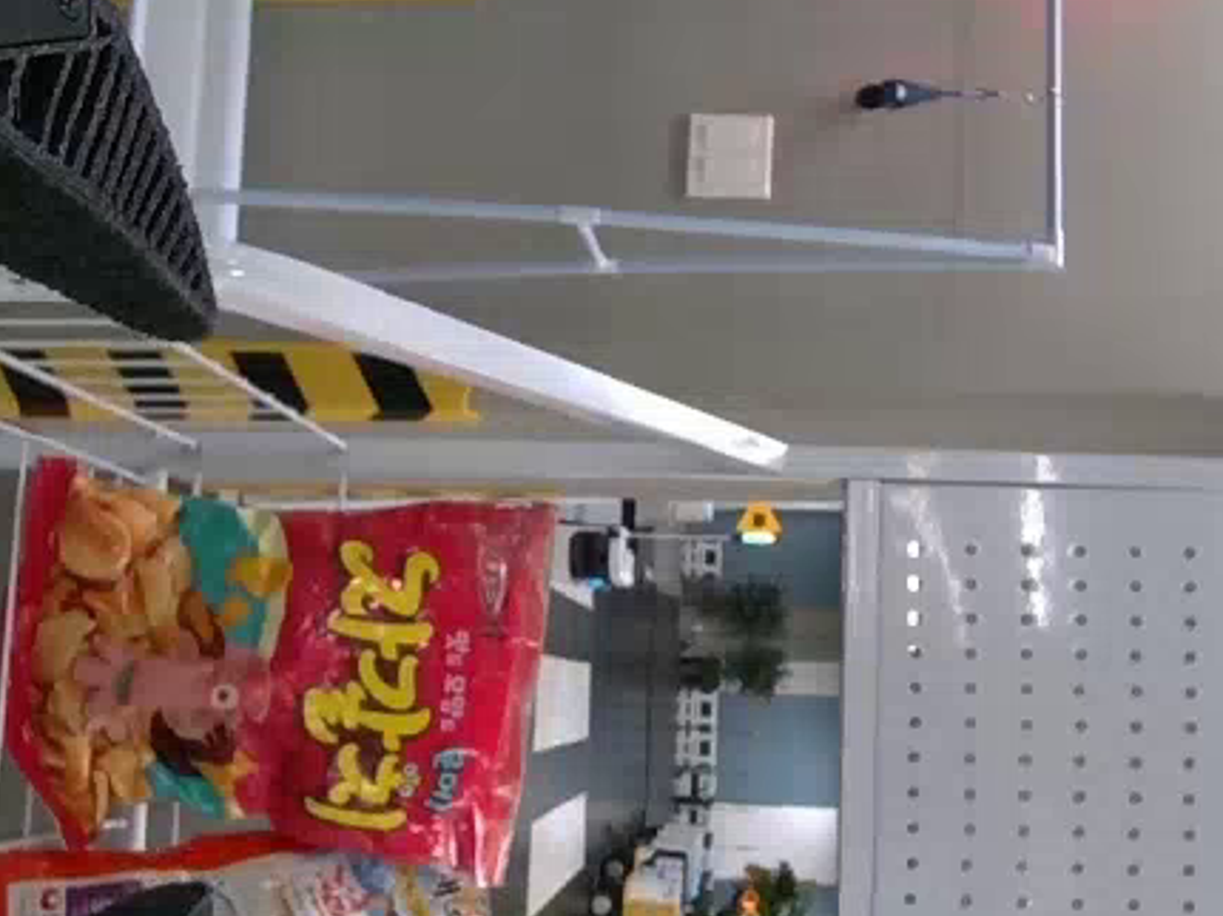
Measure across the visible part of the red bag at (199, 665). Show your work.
True size ~ 21.4 cm
Opposite edges: (13, 649), (531, 696)
Apparent size = sqrt((531 - 13)**2 + (696 - 649)**2) = 520 px
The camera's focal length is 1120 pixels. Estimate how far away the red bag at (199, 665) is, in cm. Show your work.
Distance from the camera = focal length * true size / apparent size = 1120 * 21.4 / 520 = 46.1 cm
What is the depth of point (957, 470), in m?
0.521
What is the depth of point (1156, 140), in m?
1.513
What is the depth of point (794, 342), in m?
1.550
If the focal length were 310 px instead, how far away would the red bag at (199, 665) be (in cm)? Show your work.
Distance from the camera = focal length * true size / apparent size = 310 * 21.4 / 520 = 12.8 cm
